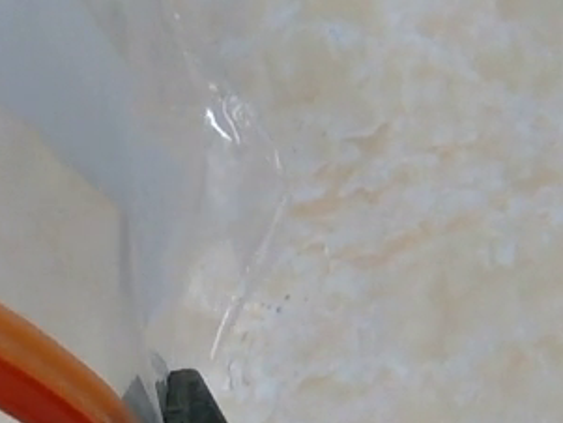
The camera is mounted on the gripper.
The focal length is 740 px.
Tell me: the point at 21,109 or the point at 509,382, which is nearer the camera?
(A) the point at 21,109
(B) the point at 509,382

(A)

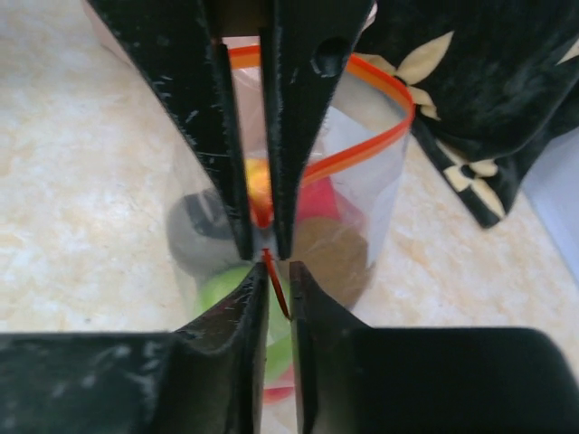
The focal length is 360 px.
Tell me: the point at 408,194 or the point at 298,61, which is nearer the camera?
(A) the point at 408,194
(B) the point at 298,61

(B)

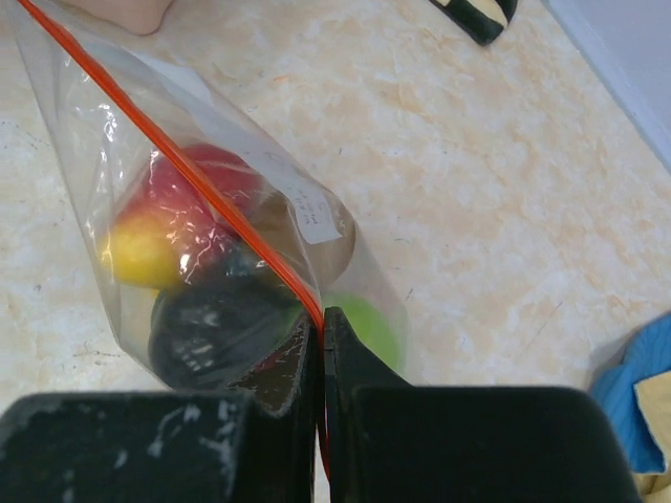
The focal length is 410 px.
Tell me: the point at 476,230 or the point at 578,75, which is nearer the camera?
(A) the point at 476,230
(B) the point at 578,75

(A)

